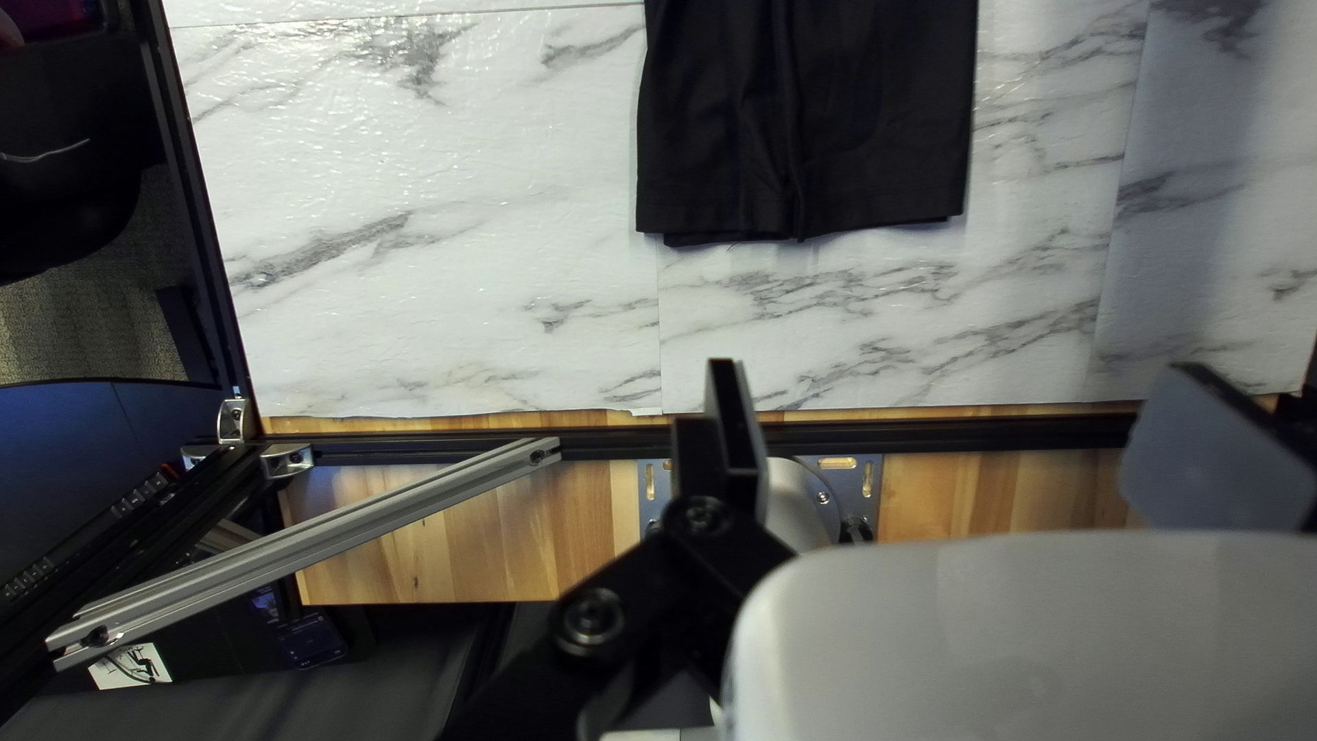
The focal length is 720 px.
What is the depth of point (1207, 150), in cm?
46.8
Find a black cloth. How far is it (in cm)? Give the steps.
Pixel: (802, 116)
Opposite edges: (638, 123), (970, 123)
Size in the image = 970 − 638 = 332 px
True size ≈ 21.0 cm
Distance from the camera = focal length × true size / size in the image = 720 × 21.0 / 332 = 45.5 cm
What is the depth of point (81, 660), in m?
0.352
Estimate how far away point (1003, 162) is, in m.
0.474
